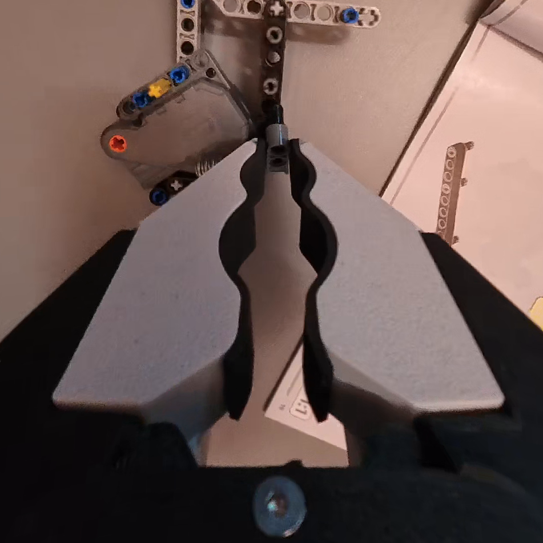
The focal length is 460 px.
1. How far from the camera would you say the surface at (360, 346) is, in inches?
2.9 in
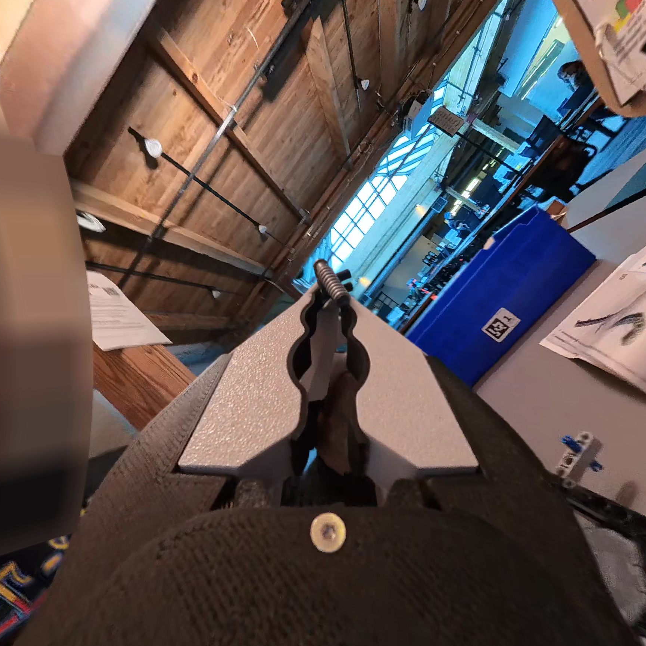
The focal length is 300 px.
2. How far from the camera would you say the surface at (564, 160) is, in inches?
110.8 in
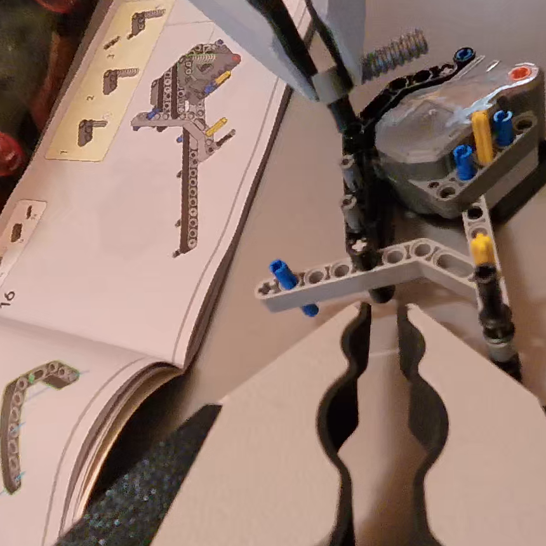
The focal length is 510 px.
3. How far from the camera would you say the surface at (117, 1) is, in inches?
13.0 in
